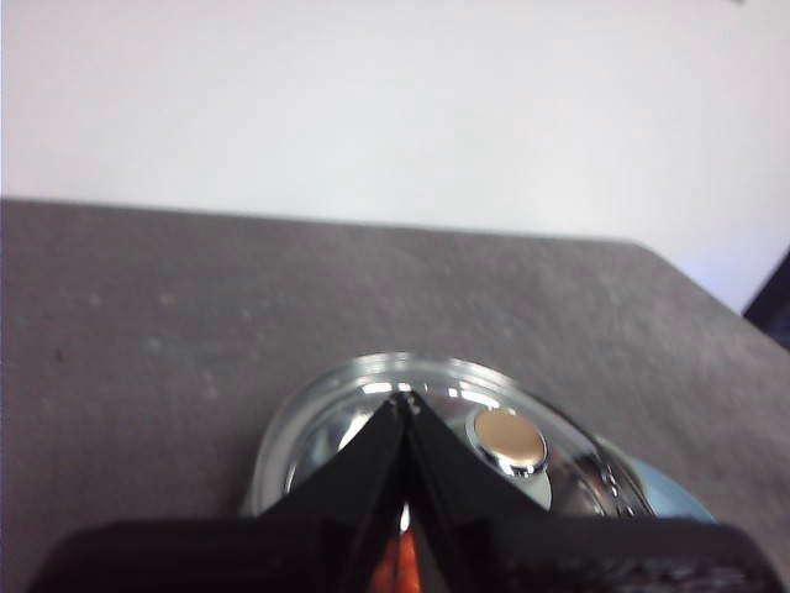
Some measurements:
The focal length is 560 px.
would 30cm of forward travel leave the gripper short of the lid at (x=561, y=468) No
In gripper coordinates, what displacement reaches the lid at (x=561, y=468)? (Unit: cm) Move 10.7cm to the right, 17.4cm down and 20.6cm forward.
